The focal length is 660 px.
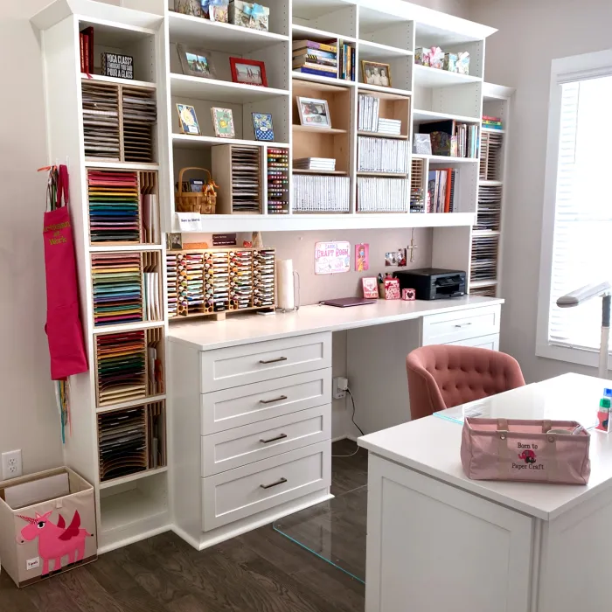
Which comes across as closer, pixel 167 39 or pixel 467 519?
pixel 467 519

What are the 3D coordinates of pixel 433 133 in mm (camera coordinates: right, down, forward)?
(836, -1134, 4312)

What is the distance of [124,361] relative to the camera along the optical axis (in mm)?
2967

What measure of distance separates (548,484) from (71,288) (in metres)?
2.02

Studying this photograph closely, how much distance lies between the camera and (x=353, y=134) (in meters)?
3.62

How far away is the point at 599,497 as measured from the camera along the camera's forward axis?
1865 millimetres

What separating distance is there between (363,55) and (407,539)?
286cm

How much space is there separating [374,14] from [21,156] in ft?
6.70

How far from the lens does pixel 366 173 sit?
372cm

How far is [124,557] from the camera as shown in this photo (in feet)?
9.59

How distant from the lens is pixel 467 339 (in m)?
4.10

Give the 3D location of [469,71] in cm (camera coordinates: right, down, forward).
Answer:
(107, -154, 430)

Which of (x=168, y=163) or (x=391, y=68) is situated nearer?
(x=168, y=163)

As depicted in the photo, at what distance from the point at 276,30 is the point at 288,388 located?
5.82 ft

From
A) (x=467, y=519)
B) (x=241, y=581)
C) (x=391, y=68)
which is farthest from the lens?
(x=391, y=68)

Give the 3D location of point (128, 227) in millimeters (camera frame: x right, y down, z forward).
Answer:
(-786, -346, 2900)

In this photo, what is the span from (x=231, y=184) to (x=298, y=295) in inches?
37.7

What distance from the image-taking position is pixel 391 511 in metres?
2.02

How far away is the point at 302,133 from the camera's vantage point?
147 inches

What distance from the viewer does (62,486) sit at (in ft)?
10.0

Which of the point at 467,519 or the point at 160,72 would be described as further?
the point at 160,72

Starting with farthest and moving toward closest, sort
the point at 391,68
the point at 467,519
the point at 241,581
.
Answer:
the point at 391,68 → the point at 241,581 → the point at 467,519

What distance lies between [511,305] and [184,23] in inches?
121
